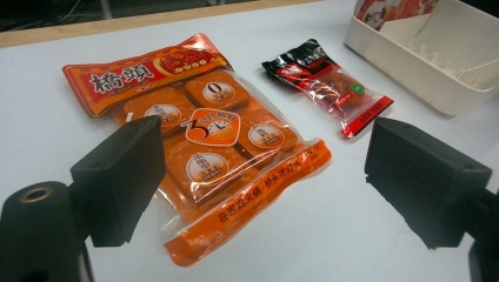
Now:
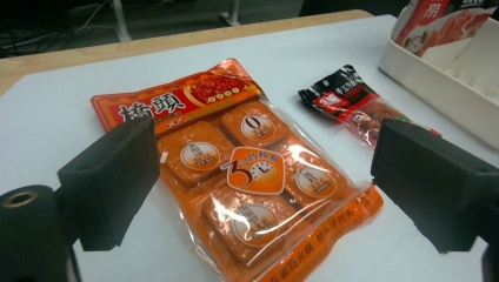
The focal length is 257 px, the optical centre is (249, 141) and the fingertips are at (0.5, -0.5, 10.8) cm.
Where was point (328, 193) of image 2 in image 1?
[277, 145]
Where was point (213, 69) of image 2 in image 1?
[183, 44]
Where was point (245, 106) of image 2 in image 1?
[210, 75]
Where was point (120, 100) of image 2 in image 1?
[92, 70]
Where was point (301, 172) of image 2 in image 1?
[255, 128]
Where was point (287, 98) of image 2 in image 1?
[253, 69]
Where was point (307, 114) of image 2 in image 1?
[270, 83]
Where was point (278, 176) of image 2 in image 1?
[233, 132]
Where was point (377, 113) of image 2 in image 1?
[334, 81]
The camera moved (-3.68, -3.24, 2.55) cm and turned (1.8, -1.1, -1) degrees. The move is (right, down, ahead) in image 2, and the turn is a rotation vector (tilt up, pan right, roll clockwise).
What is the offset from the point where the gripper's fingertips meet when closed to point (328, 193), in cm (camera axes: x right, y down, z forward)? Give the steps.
In image 1: (277, 145)
Lens distortion: small
Corrected for the turn = (277, 145) rotated by (-1.8, 1.1, 1) degrees = (282, 154)
Parallax in x = 282 - 328 = -46 px
Pixels from centre = 282 - 249 = 33 px
Depth = (focal length * move right - pixels from centre * move ahead) / parallax = (257 * (-3.68) - 33 * 2.55) / (-46) = (-945.76 - 84.15) / (-46) = -1029.91 / (-46) = 22.4 cm
Right of the camera = (x - centre x) * depth / focal length = (328 - 249) * 22.4 / 257 = 6.9 cm
Down from the camera = (y - centre y) * depth / focal length = (193 - 141) * 22.4 / 257 = 4.5 cm
Offset = (right, down, depth) - fingertips = (6.9, 4.5, 22.4) - (0.5, -0.5, 10.8) = (6.4, 5.0, 11.6) cm
If I closed now, would that point be between the fingertips? no
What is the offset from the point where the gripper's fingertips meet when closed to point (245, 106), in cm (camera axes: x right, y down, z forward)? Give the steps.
In image 1: (210, 75)
Lens distortion: small
Corrected for the turn = (210, 75) rotated by (-1.8, 1.1, 1) degrees = (216, 83)
Parallax in x = 216 - 245 = -29 px
Pixels from centre = 216 - 249 = -33 px
Depth = (focal length * move right - pixels from centre * move ahead) / parallax = (257 * (-3.68) - (-33) * 2.55) / (-29) = (-945.76 - (-84.15)) / (-29) = -861.61 / (-29) = 29.7 cm
Right of the camera = (x - centre x) * depth / focal length = (245 - 249) * 29.7 / 257 = -0.5 cm
Down from the camera = (y - centre y) * depth / focal length = (106 - 141) * 29.7 / 257 = -4.0 cm
Offset = (right, down, depth) - fingertips = (-0.5, -4.0, 29.7) - (0.5, -0.5, 10.8) = (-1.0, -3.5, 18.9) cm
If I closed now, would that point be between the fingertips? no
